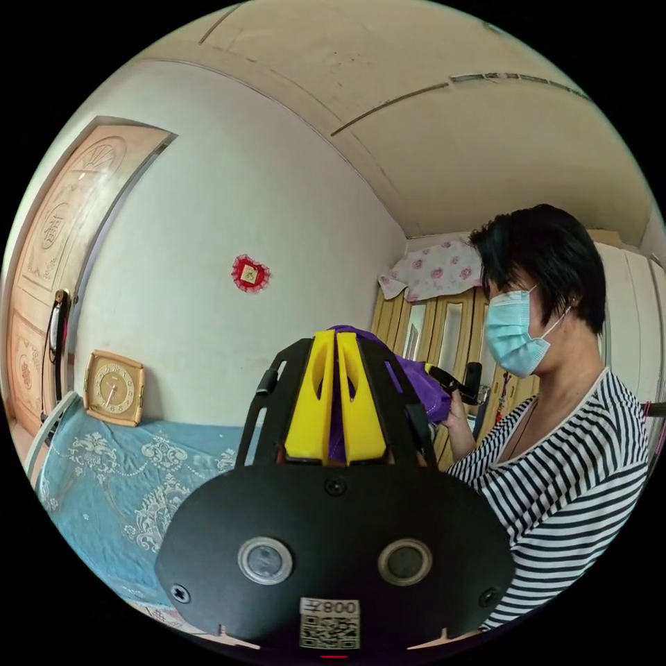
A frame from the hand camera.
Q: Which of these is closer to the viewer: the spot at (x=406, y=328) or the spot at (x=304, y=281)?
[1] the spot at (x=406, y=328)
[2] the spot at (x=304, y=281)
A: 2
Q: distance camera the spot at (x=331, y=283)
[1] 1.57 m
[2] 0.89 m
[3] 4.87 m
[4] 2.76 m
A: 1
Q: What is the direct line distance between the spot at (x=304, y=281) and the spot at (x=406, y=328)?
[1] 0.98 m
[2] 1.51 m
A: 1
Q: How far away does the spot at (x=387, y=313) sit from the point where this was shot?
[1] 1.86 m
[2] 3.37 m
[3] 1.03 m
A: 1
Q: What's the camera's distance to the spot at (x=211, y=192)?
[1] 1.33 m
[2] 2.23 m
[3] 0.80 m
A: 3
Q: Say how far the spot at (x=474, y=211) is from the spot at (x=429, y=211).
[1] 0.09 m
[2] 0.56 m
[3] 0.30 m
[4] 0.16 m
A: 2
Q: is the spot at (x=429, y=211) closer than 0.78 m to the camera
[1] Yes
[2] No
A: 2
Q: What's the z-distance of the spot at (x=474, y=211) from the camera?
[1] 0.63 m
[2] 1.64 m
[3] 1.02 m
[4] 0.39 m
A: 2
